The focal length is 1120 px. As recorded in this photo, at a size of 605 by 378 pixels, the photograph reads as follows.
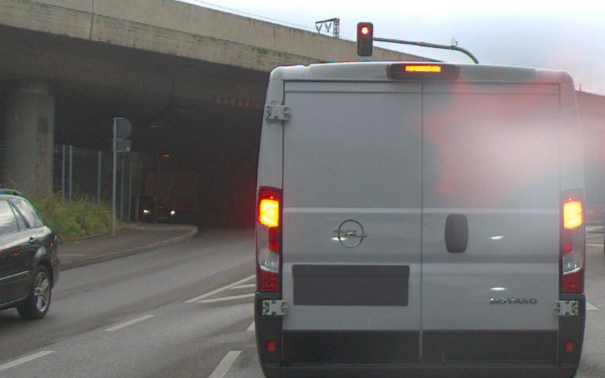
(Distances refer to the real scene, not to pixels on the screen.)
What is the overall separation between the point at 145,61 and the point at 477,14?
11.7m

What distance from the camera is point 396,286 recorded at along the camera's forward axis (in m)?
6.70

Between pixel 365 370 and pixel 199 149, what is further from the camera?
pixel 199 149

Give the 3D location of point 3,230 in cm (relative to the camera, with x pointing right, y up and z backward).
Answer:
(-354, -47, -1398)

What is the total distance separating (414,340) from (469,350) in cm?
33

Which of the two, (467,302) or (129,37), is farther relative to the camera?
(129,37)

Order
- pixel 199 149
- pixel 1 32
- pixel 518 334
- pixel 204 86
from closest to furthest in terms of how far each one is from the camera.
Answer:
pixel 518 334
pixel 1 32
pixel 204 86
pixel 199 149

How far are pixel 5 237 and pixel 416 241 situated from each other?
685 cm

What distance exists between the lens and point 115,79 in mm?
39627

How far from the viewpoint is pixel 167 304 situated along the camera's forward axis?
1480cm

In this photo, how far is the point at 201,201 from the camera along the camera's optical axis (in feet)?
245

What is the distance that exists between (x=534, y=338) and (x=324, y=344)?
125 centimetres

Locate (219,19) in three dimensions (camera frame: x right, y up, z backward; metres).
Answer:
(-2.85, 5.63, -39.49)

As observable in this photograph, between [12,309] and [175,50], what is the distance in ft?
84.9

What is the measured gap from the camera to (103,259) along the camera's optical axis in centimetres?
2394

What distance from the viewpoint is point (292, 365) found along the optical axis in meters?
6.67

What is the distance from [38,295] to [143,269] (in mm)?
8342

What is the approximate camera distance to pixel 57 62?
3802cm

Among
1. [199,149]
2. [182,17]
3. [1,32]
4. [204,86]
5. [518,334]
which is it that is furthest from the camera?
[199,149]

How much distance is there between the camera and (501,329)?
6680 millimetres

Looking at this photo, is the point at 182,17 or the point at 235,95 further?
the point at 235,95

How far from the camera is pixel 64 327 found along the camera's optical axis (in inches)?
496

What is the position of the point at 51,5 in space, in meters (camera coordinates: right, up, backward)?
(-7.46, 5.25, -34.81)
